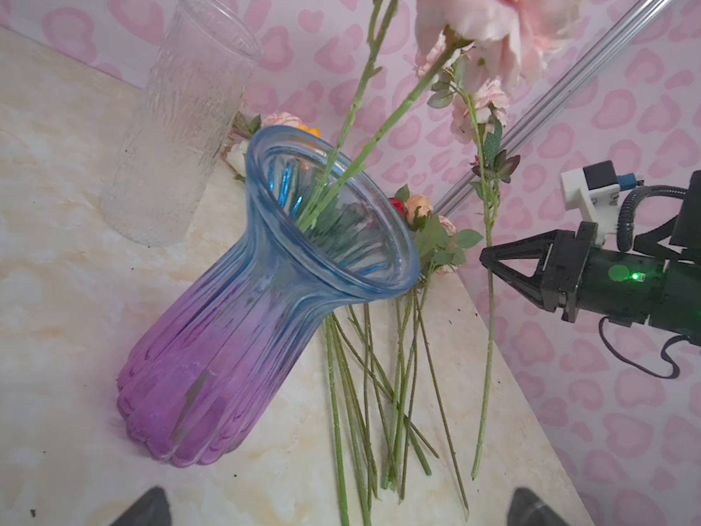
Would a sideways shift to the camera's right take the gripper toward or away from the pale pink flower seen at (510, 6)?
toward
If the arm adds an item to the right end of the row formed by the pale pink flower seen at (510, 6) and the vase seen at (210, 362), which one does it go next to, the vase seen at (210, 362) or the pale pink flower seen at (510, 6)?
the pale pink flower
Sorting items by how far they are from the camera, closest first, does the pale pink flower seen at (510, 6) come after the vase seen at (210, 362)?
no
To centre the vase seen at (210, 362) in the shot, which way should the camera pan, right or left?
left
